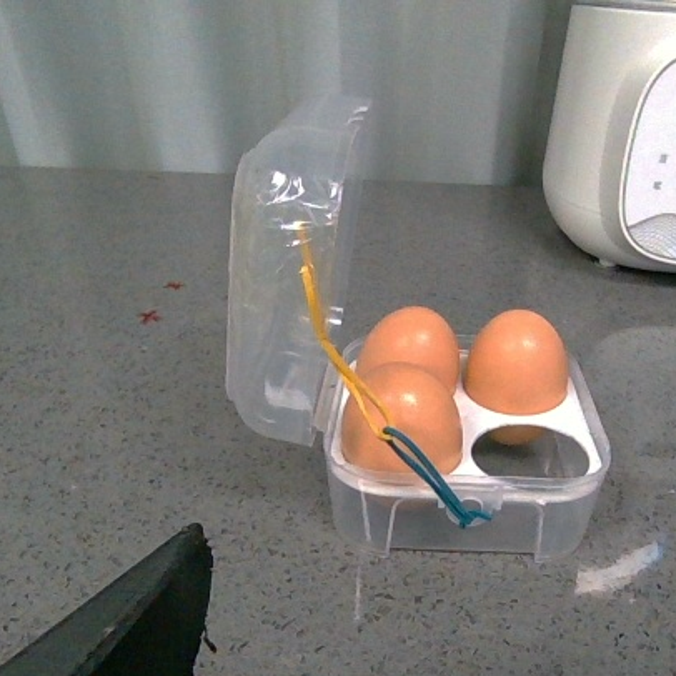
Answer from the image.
Which side of the image would the smooth egg at (417,337) move toward on its way to the box at (298,178), the left or the right?
Options: left | right
-> left
To drag the box at (298,178) across to the smooth egg at (417,337), does it go up or down in the image?
Options: down | up
-> down
Would getting the box at (298,178) to the smooth egg at (417,337) involve moving it closer to the camera or farther from the camera?
Options: farther | closer
-> farther
